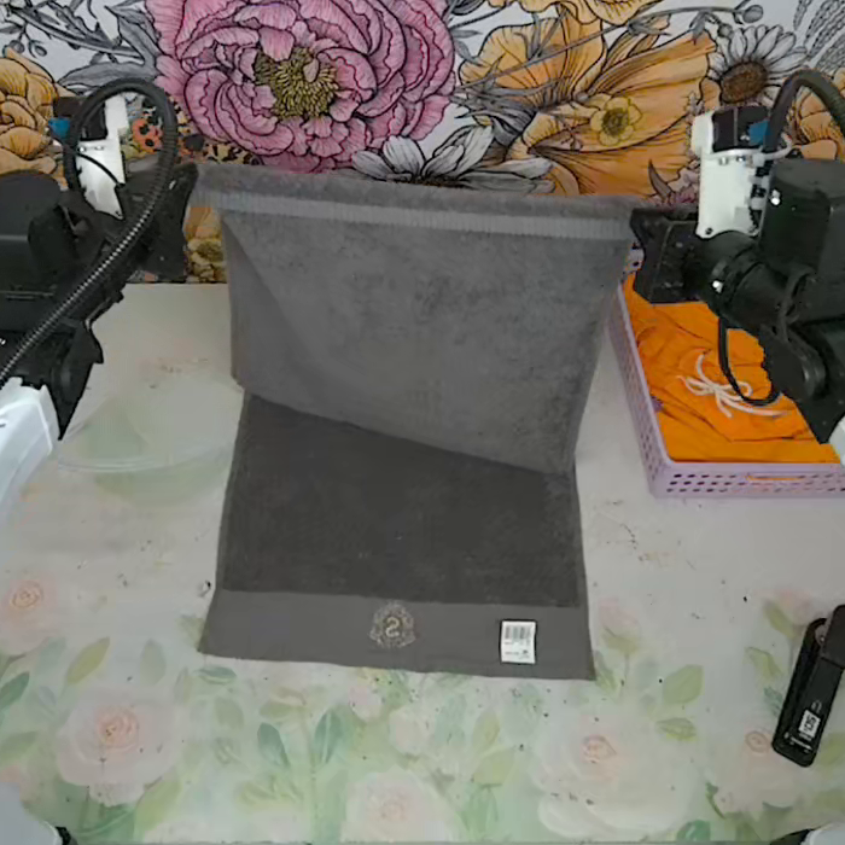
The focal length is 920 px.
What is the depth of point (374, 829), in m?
0.812
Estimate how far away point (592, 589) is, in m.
0.966
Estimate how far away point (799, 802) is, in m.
0.829
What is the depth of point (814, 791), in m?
0.845
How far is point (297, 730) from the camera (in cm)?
86.5
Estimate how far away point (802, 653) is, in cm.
91.7
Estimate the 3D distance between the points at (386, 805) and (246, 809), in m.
0.126
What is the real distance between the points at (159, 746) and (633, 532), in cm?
54.2
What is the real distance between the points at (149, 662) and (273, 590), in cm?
14.0
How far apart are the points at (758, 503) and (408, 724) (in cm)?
46.7
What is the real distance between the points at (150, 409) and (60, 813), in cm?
46.0
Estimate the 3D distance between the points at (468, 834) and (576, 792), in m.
0.107
